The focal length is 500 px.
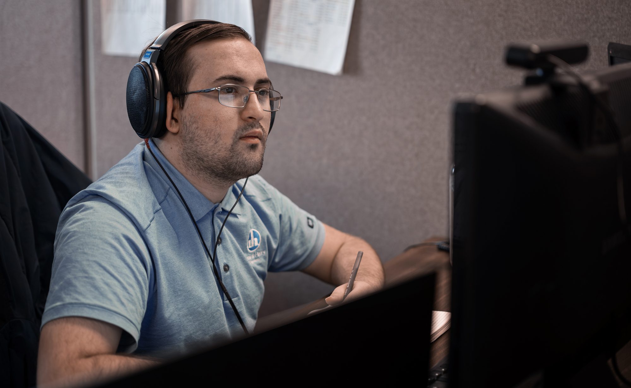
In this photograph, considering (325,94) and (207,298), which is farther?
(325,94)

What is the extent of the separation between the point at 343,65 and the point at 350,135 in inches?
7.6

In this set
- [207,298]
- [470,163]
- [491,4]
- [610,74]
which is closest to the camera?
[470,163]

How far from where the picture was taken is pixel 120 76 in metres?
1.62

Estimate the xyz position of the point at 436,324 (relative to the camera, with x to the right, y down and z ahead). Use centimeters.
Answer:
(18, 19, 75)

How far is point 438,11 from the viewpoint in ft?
4.20

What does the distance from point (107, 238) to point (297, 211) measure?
0.52m

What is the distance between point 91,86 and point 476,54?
1.22m

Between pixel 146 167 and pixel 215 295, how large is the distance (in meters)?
0.26

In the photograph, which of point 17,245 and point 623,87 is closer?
point 623,87

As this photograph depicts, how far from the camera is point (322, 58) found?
1397mm

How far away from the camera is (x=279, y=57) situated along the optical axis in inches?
56.6

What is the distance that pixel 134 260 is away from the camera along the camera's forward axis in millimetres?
743

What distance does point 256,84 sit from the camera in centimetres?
98

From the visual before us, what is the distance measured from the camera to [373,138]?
1.40 m

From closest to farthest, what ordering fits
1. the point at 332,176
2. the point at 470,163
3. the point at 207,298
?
the point at 470,163
the point at 207,298
the point at 332,176

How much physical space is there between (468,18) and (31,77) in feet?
4.46

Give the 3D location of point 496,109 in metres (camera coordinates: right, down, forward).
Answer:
(0.12, -0.06, 0.34)

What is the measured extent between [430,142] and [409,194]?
154 millimetres

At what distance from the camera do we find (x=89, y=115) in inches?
67.0

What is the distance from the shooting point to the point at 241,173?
3.11ft

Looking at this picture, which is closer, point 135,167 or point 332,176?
point 135,167

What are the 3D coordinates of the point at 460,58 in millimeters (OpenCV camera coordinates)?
(371, -347, 1278)
